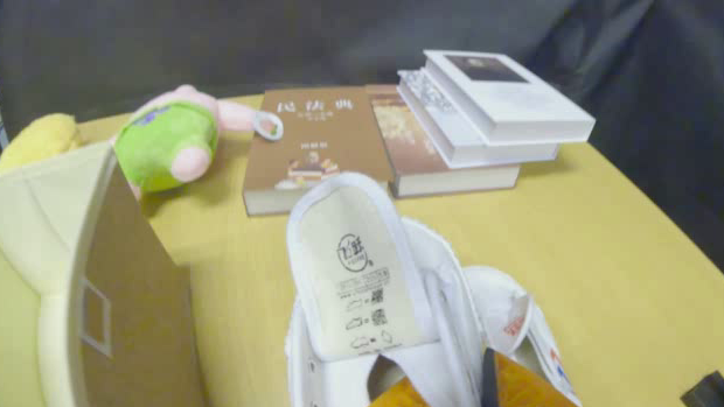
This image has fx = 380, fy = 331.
**Question:** distance pixel (362,111) and pixel (303,25)
Measure in centimeters.
**Answer:** 32 cm

**Question:** Is pixel (283,182) out past 80 cm from the camera? Reply YES or NO.
**Answer:** NO

**Question:** Depth estimate for pixel (303,25), please. Measure in centimeters.
**Answer:** 71 cm

**Question:** Depth to pixel (520,147), please. Measure in centimeters.
**Answer:** 45 cm

**Question:** Please identify which of pixel (242,69) and pixel (362,111) is nearest the camera.
**Answer:** pixel (362,111)

